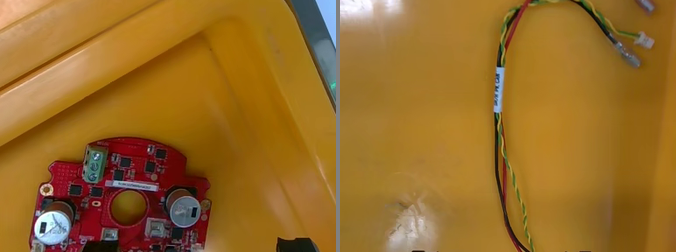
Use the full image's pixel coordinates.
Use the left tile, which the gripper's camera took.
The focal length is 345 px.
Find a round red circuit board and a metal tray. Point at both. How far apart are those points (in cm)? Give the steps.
Round red circuit board: at (123, 214), depth ≈ 18.4 cm
Metal tray: at (302, 0), depth ≈ 16.3 cm
Gap in the image plane ≈ 14.2 cm
Depth gap = 18.4 − 16.3 = 2.1 cm
Straight-line distance = √(gap in the image plane² + depth gap²) = √(14.2² + 2.1²) = 14.4 cm
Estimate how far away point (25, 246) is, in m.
0.181
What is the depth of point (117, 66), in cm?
11.3
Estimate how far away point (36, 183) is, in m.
0.176
